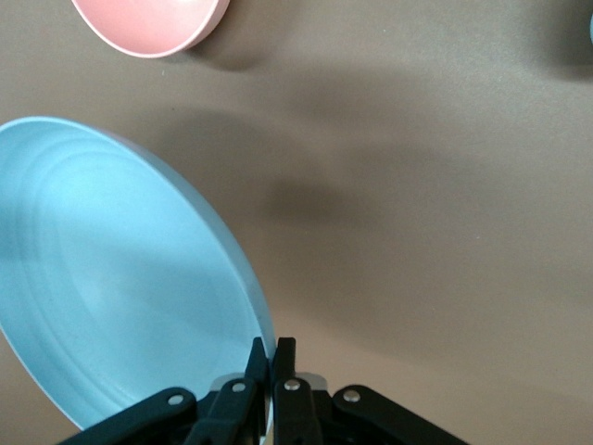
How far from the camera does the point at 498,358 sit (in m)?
0.339

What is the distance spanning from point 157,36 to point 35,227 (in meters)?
0.197

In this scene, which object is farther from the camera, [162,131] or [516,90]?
[162,131]

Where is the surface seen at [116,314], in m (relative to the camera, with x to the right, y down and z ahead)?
(-0.099, 0.050, 0.194)

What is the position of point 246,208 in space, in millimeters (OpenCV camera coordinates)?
(-51, -16, 355)

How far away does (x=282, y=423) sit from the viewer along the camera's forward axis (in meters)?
0.091

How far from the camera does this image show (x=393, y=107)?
28.6cm

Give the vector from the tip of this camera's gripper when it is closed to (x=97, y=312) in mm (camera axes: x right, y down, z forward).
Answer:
(-101, -10, 33)

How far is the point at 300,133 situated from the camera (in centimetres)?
31.5

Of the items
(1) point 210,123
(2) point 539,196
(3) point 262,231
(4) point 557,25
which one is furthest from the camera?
(3) point 262,231

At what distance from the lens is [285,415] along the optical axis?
0.314 ft

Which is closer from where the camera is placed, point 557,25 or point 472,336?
point 557,25

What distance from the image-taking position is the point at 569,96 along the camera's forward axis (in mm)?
252

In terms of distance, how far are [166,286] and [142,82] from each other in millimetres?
248

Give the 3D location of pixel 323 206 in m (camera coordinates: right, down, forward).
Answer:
(0.023, -0.016, 0.332)

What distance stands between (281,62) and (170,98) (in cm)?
11.6

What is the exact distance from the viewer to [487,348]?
0.338 m

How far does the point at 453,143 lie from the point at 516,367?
0.223 m

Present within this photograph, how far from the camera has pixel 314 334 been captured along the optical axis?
1.272 ft

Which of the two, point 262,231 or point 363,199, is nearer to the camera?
point 363,199

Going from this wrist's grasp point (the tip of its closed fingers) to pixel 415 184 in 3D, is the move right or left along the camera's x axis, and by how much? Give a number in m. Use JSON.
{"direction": "right", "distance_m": 0.109}

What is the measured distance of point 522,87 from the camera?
0.258m

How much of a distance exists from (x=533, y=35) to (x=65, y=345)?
359 mm

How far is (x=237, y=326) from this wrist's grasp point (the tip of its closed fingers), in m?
0.023

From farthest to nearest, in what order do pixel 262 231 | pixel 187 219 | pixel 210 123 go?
1. pixel 262 231
2. pixel 210 123
3. pixel 187 219

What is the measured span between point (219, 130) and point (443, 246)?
229mm

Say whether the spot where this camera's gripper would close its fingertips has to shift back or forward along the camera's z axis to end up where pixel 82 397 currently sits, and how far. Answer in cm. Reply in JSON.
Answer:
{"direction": "forward", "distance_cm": 4.5}
